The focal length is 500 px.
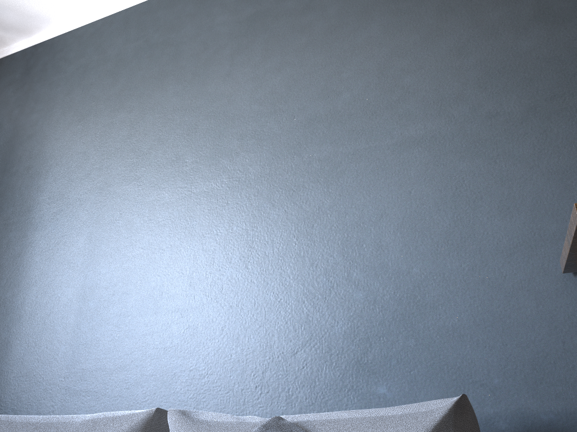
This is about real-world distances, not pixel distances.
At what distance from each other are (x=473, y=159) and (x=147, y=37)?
1.85 meters

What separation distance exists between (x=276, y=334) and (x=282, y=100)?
0.99 meters

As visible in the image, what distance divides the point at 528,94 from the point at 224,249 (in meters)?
1.24

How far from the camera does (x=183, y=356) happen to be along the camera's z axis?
6.20 ft

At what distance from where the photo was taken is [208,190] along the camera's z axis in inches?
83.7

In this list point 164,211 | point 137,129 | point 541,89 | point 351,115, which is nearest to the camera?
point 541,89

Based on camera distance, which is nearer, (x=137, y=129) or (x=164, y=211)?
(x=164, y=211)

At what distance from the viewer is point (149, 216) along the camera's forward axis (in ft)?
7.23

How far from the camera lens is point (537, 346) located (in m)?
1.44

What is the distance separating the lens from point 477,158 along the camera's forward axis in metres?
1.70

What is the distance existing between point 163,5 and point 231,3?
1.51ft

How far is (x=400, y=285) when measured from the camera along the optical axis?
1658mm

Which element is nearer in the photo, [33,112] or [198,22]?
[198,22]

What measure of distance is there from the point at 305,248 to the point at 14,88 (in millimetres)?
2249

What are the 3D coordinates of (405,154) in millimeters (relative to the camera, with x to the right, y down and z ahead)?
(427, -253, 1816)

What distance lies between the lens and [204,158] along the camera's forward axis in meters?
2.20

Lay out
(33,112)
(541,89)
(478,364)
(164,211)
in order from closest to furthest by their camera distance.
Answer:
1. (478,364)
2. (541,89)
3. (164,211)
4. (33,112)

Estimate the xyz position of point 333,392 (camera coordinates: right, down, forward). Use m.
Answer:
(0.15, 0.55, 1.62)

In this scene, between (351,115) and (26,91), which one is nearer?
(351,115)

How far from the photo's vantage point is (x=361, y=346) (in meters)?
1.64

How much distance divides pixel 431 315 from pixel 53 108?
2.31 m

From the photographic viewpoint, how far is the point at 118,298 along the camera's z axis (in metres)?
2.11

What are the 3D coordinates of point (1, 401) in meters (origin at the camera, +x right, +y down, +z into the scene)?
(-1.25, 0.77, 2.17)
